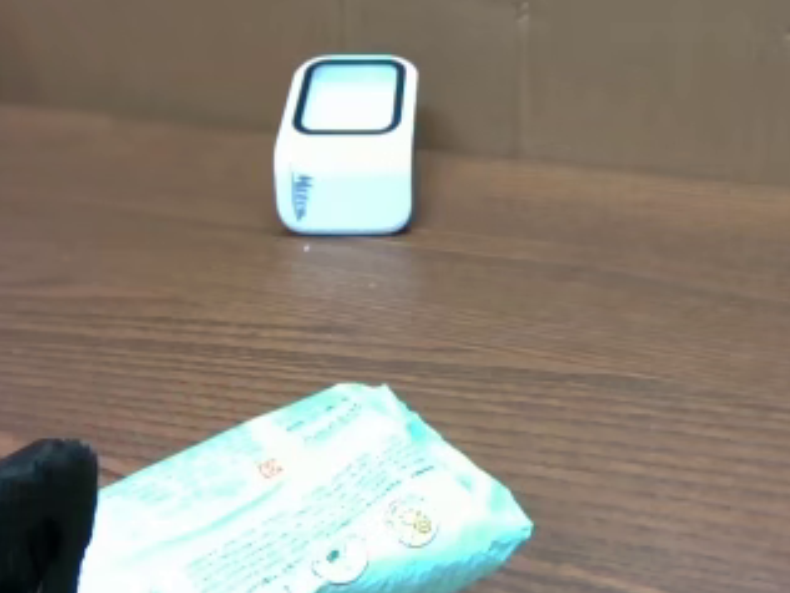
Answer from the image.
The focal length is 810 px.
open gripper how much for the small white box-shaped plastic scanner at (345,143)?
A: 2 inches B: 3 inches C: 7 inches

B

I want the one farther from the camera, the packet at (317,524) or the small white box-shaped plastic scanner at (345,143).
A: the packet B: the small white box-shaped plastic scanner

B

